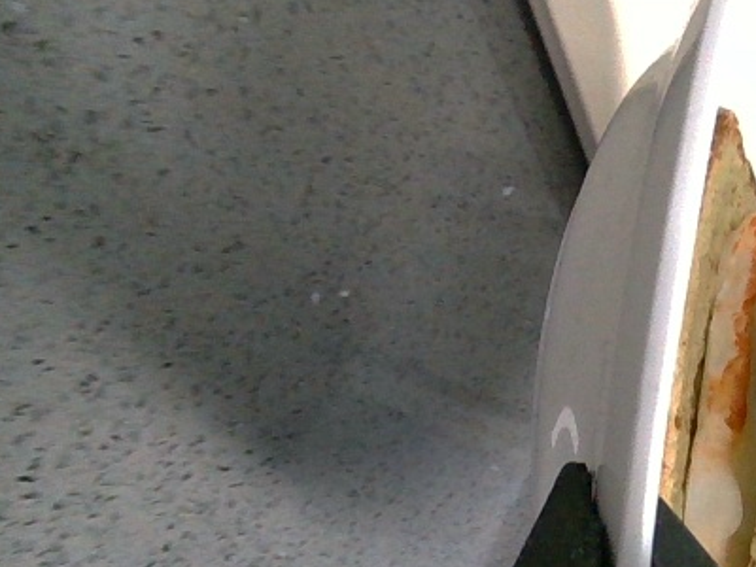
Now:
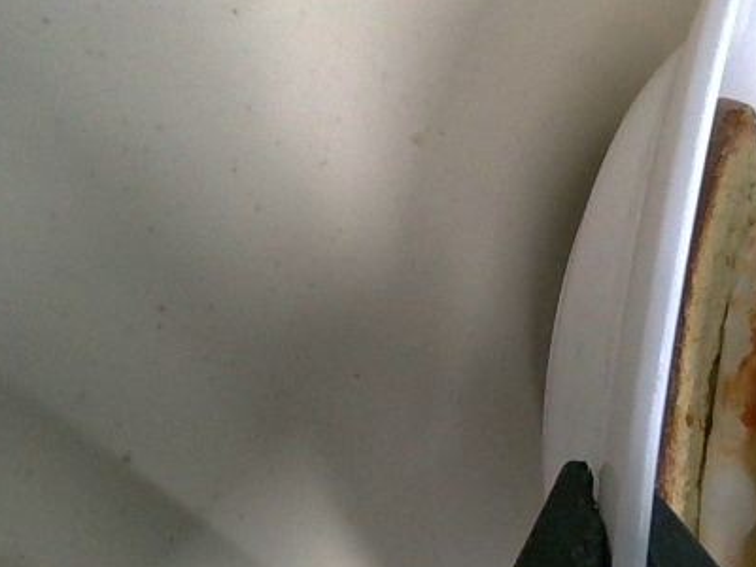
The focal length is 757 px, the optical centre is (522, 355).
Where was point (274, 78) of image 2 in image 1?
out of view
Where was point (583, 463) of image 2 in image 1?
on the gripper
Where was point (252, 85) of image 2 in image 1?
out of view
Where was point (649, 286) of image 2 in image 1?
moved
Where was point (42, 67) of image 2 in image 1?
out of view
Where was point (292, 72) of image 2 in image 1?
out of view
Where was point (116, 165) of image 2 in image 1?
out of view
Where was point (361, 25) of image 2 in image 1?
out of view
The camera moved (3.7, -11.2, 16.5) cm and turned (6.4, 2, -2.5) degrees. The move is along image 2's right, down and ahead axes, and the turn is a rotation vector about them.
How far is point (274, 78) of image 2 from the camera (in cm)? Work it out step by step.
In image 1: out of view, so can't triangulate
Depth by eye ≈ 9.1 cm
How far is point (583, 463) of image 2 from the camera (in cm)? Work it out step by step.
In image 1: it moves with the camera, so can't triangulate
Depth by eye ≈ 10.1 cm
